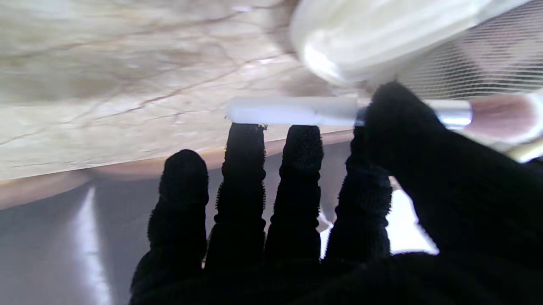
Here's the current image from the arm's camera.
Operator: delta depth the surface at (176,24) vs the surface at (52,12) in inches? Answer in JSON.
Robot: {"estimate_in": 0.9}
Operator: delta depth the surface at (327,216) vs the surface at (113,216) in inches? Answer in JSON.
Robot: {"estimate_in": 7.1}
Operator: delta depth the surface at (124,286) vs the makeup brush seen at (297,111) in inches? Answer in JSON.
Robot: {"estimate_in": 7.7}
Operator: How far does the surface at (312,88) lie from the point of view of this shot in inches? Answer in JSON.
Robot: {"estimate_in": 10.0}
